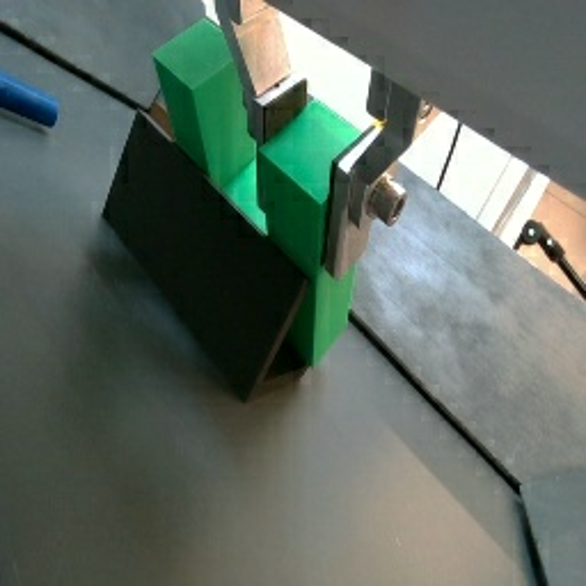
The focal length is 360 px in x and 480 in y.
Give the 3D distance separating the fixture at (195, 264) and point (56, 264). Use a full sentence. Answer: The distance of the fixture at (195, 264) from point (56, 264) is about 0.056 meters.
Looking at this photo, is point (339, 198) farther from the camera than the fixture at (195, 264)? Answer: No
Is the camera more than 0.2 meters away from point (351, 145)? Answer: No
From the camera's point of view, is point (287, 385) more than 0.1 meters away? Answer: Yes
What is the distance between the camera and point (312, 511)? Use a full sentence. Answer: Relative to the camera, point (312, 511) sits at a depth of 0.131 meters.
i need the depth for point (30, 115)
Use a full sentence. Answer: Point (30, 115) is at a depth of 0.220 meters.
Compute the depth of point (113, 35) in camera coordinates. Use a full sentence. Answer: The distance from the camera to point (113, 35) comes out to 0.452 meters.
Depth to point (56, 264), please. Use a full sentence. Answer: From where the picture was taken, point (56, 264) is about 0.142 meters away.
